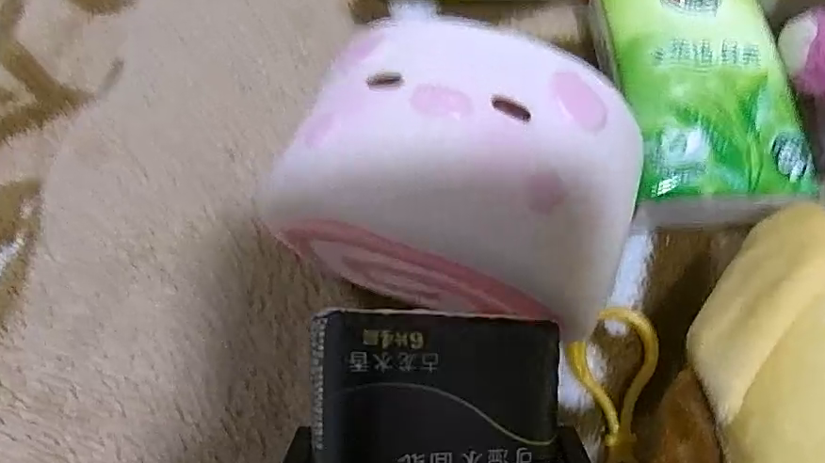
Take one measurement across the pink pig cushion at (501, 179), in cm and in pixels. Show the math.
True span ≈ 7.0 cm
Edges: (306, 120), (630, 219)
Span in the image = √((630 - 306)² + (219 - 120)²) = 339 px
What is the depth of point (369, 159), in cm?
10.5
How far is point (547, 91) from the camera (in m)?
0.106
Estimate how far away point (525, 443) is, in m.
0.098
